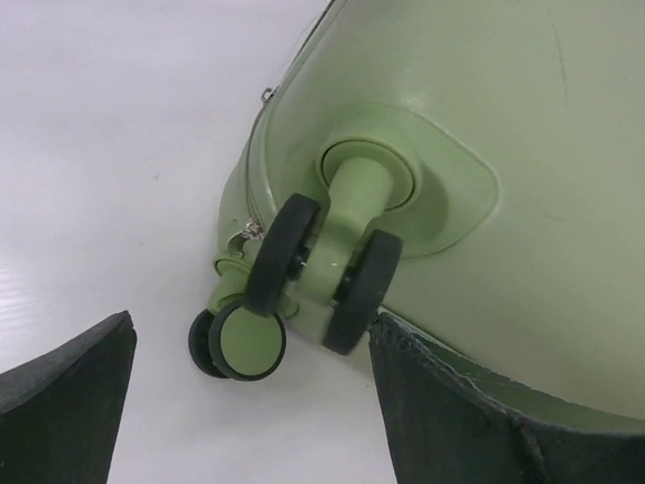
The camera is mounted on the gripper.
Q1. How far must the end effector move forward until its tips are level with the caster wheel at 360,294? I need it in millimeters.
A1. About 24 mm.

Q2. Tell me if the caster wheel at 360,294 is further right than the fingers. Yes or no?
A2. yes

